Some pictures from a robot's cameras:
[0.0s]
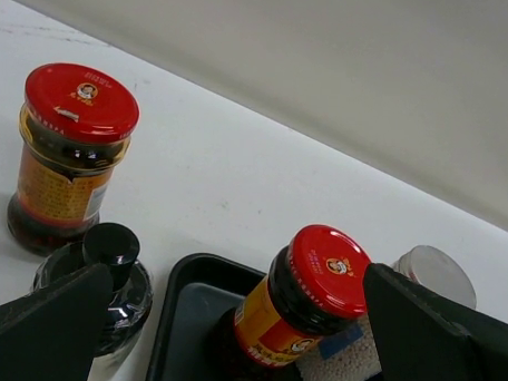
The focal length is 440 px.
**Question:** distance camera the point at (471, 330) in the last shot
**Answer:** Approx. 83 millimeters

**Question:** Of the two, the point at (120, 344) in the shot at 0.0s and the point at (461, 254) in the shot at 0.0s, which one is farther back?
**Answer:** The point at (461, 254) in the shot at 0.0s

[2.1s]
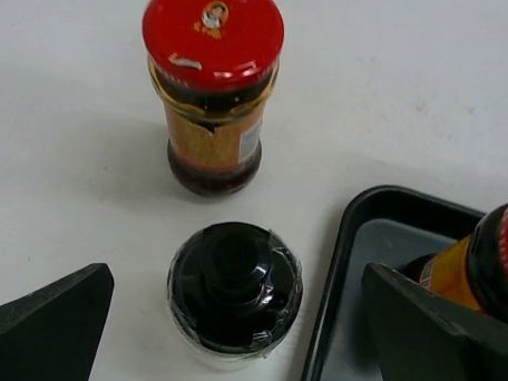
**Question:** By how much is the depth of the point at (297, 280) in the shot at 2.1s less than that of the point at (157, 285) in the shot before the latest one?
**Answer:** 172 millimeters

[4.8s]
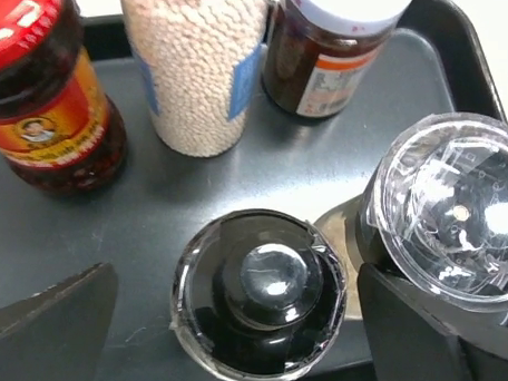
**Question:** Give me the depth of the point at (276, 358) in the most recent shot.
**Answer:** Approx. 122 millimeters

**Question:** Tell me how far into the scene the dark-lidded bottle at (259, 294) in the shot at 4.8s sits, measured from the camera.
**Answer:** Approx. 112 millimeters

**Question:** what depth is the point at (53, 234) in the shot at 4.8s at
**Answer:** Approx. 243 millimeters

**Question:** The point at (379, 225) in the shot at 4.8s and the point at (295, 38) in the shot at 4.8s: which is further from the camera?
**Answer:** The point at (295, 38) in the shot at 4.8s

